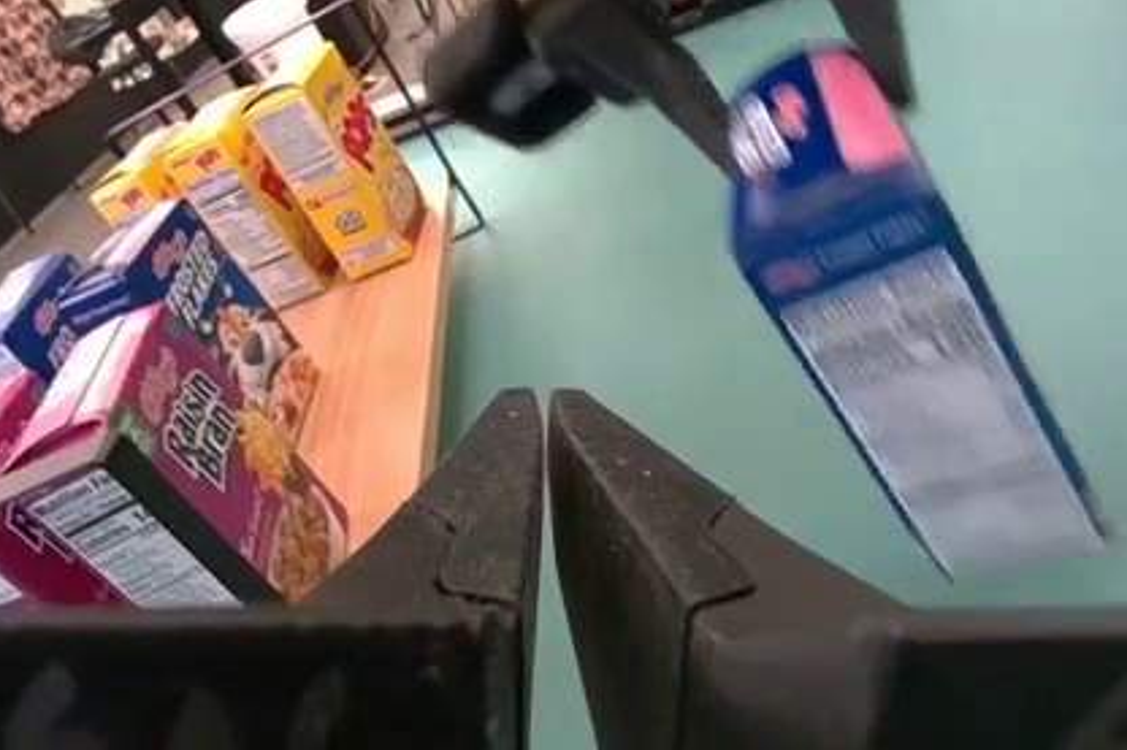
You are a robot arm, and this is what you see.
The blue cereal box seen at (849,247) has a width of 40 millimeters.
Between the blue cardboard box seen at (163,263) and the pink Raisin Bran box seen at (163,396), the nearer to the camera turns out to be the pink Raisin Bran box.
At full length, the blue cereal box seen at (849,247) measures close to 134 millimeters.
The distance from the camera to the blue cereal box seen at (849,247) is 179 millimeters.
The segment joining the blue cardboard box seen at (163,263) and the blue cereal box seen at (849,247) has a length of 300 millimeters.
